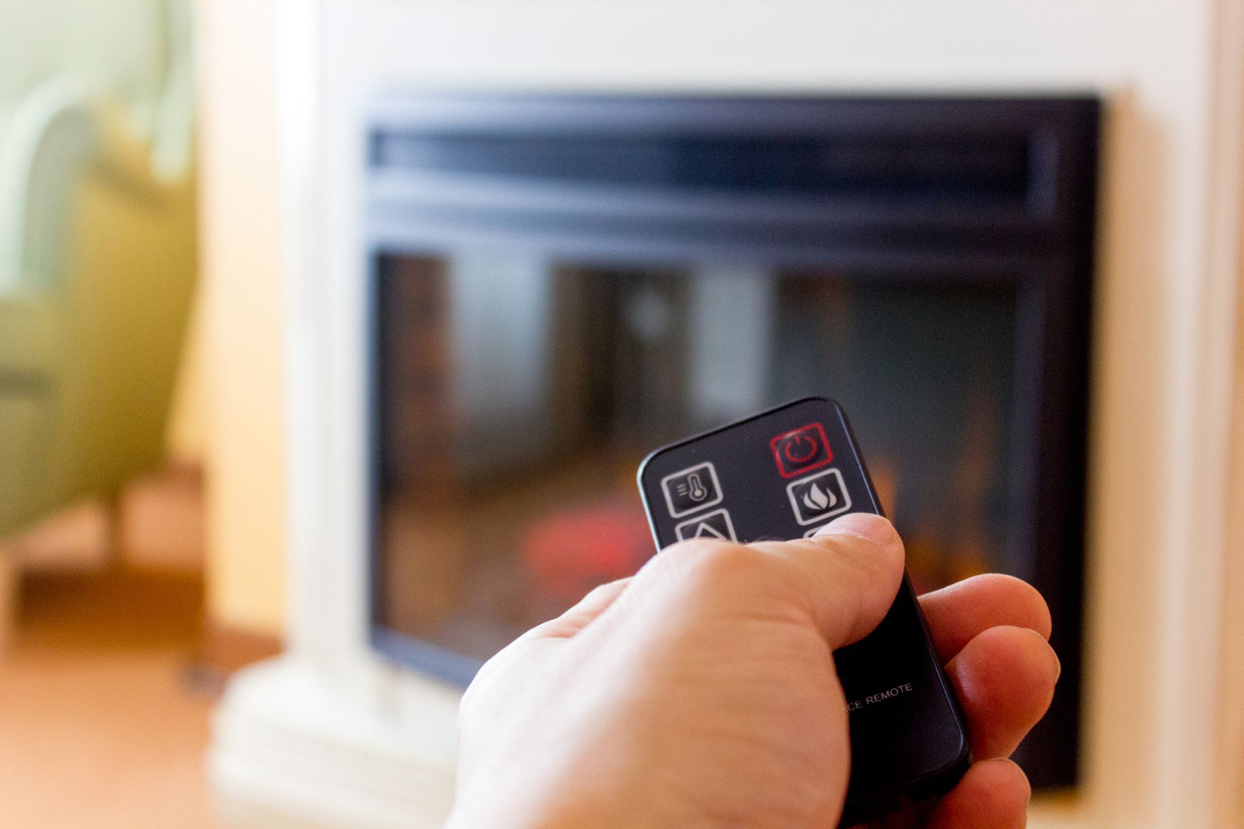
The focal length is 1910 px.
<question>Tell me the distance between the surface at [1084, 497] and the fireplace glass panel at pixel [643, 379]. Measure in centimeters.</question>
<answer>43</answer>
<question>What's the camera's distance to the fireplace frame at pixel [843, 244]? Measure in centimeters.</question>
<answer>156</answer>
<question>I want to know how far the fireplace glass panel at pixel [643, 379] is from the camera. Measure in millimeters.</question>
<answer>1760</answer>
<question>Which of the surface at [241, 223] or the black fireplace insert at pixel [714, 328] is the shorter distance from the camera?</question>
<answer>black fireplace insert at pixel [714, 328]</answer>
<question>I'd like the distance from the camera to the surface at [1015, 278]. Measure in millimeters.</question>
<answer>1529</answer>
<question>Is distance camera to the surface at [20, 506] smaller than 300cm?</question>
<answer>Yes.</answer>
